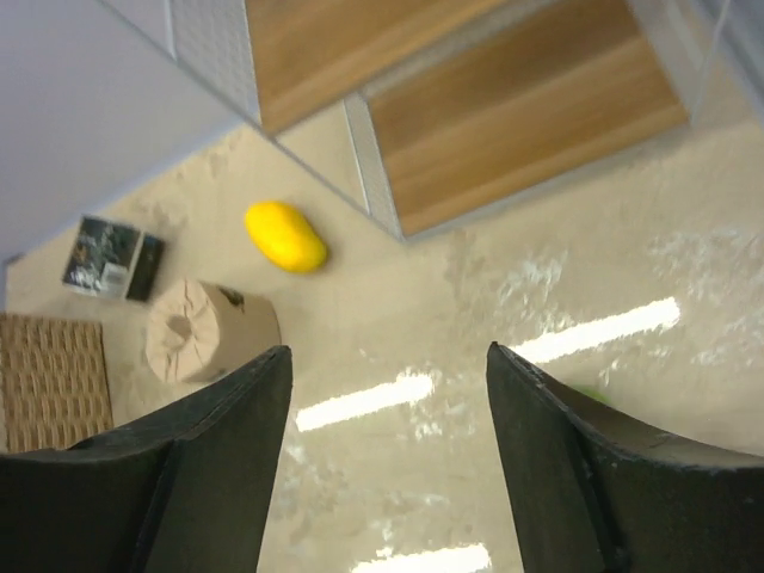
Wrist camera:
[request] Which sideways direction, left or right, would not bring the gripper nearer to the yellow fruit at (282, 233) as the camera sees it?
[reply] Right.
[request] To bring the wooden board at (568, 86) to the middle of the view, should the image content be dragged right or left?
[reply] Left.
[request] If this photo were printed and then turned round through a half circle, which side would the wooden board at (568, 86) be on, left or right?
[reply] Left.
